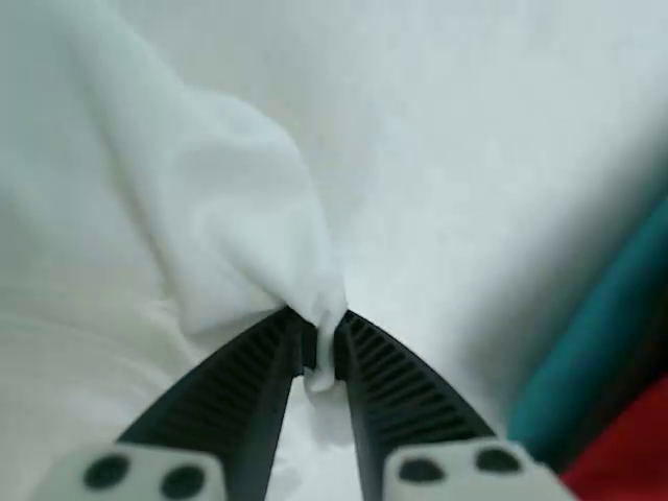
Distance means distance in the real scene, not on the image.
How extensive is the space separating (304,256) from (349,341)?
0.030 meters

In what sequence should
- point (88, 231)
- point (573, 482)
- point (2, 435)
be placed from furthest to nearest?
point (2, 435), point (88, 231), point (573, 482)

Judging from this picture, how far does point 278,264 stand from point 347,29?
0.213 ft

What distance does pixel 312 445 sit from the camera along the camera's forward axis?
0.153m

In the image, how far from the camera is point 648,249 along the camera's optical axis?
12.8 centimetres

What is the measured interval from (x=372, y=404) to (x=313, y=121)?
0.246 feet

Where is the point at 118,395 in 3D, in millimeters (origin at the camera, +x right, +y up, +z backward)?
(-71, -46, -150)

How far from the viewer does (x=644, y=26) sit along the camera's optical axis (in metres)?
0.121

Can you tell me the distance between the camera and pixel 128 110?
0.399ft

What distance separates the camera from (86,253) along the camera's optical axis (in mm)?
136

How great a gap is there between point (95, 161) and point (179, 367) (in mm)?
66

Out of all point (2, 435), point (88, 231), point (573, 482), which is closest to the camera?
point (573, 482)

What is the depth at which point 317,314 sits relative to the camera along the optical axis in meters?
0.135

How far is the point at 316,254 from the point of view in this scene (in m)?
0.135

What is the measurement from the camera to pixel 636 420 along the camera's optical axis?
11.0cm

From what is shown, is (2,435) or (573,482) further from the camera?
(2,435)

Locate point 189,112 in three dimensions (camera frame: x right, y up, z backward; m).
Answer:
(-0.040, 0.036, -0.122)

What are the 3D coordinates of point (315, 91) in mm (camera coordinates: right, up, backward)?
(-7, 42, -125)

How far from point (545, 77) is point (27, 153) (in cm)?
14.0

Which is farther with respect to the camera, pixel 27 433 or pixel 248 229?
pixel 27 433

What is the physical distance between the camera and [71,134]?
12.5 cm

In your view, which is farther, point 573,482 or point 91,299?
point 91,299

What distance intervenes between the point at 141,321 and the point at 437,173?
0.322 ft
